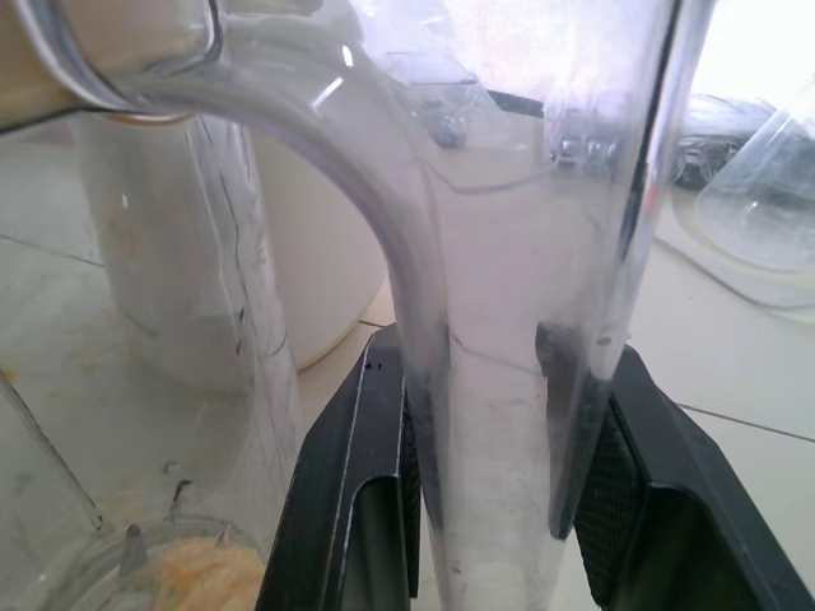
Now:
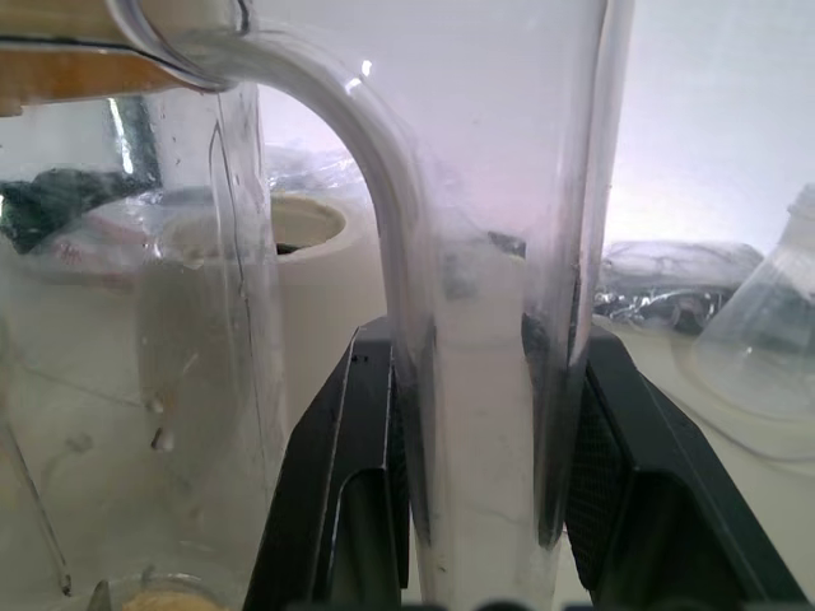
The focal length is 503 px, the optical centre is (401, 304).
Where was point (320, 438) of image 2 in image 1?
on the gripper
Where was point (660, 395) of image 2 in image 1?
on the gripper
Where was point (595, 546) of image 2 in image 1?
on the gripper
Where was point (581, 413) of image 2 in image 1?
on the gripper
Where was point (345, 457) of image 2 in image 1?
on the gripper
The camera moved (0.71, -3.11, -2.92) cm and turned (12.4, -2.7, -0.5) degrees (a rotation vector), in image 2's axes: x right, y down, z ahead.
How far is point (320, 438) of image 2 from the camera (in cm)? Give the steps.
In image 1: it moves with the camera, so can't triangulate
Depth ≈ 6.2 cm
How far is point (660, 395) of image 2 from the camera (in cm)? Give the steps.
In image 1: it moves with the camera, so can't triangulate
Depth ≈ 6.7 cm
